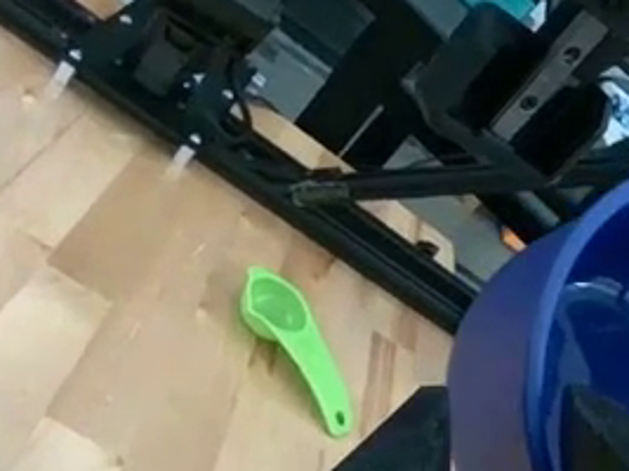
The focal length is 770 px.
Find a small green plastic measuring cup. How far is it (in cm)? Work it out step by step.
Location: (274, 307)
Opposite edges: (247, 273), (352, 412)
Span in pixels = sqrt((352 - 247)^2 + (412 - 273)^2) = 174 px
Actual span ≈ 12.5 cm
Distance from the camera = focal length * actual span / span in pixels = 770 * 12.5 / 174 = 55.3 cm
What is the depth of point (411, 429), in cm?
8.8
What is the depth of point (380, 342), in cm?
65.1
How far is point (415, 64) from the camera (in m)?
1.00
